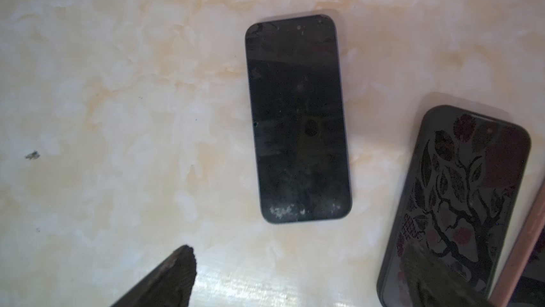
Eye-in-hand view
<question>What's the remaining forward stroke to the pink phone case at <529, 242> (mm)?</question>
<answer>43 mm along the approach axis.</answer>
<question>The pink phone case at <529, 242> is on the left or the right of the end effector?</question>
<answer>Going by the photo, right.</answer>
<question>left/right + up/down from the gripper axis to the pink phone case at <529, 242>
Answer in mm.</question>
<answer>Move 170 mm to the right and 50 mm down.</answer>
